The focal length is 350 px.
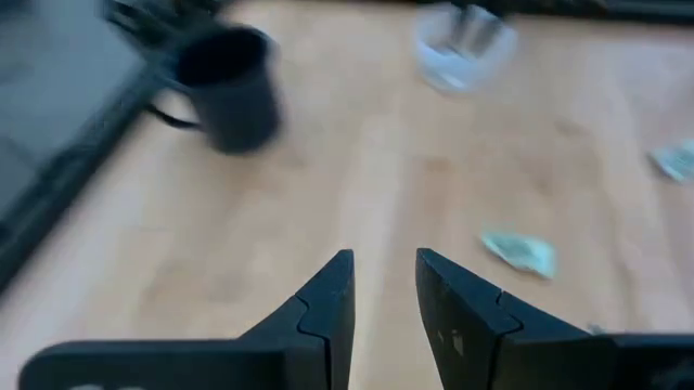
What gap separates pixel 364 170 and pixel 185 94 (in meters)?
0.18

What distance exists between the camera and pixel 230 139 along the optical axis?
346 mm

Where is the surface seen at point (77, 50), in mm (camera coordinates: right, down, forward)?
(-1652, -898, 2104)

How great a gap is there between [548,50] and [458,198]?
0.27 meters

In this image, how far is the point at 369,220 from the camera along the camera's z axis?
1.037ft

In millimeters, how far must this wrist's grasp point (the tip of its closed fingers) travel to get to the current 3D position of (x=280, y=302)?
191

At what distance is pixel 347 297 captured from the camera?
78 millimetres

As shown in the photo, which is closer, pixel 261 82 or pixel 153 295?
pixel 153 295

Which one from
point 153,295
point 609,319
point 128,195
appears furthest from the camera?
point 128,195

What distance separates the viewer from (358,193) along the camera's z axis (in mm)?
334

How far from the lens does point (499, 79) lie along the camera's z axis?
0.41 m

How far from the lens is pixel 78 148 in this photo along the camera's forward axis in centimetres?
36.4

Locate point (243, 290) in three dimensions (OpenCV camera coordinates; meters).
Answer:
(-0.087, 0.075, 0.284)

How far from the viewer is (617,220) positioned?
0.30 meters

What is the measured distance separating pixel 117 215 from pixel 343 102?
0.848ft

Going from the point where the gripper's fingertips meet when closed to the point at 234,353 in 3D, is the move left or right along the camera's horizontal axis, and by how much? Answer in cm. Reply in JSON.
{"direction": "left", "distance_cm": 2.2}

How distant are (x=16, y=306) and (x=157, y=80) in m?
0.27

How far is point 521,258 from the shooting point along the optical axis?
289mm

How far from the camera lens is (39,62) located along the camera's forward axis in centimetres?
205.0

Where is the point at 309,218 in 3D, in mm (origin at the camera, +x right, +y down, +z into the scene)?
(-37, 18, 321)

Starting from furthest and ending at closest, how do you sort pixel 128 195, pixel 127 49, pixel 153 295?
pixel 127 49
pixel 128 195
pixel 153 295

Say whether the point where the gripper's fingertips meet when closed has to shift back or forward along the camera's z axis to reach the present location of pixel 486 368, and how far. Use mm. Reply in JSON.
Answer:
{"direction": "back", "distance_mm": 47}

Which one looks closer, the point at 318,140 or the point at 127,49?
the point at 318,140

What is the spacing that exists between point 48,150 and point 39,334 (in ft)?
6.09

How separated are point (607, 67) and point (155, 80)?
1.791ft

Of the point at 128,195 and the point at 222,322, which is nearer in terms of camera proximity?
the point at 222,322

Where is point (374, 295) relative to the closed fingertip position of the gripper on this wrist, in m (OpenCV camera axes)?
(0.009, 0.057, 0.168)
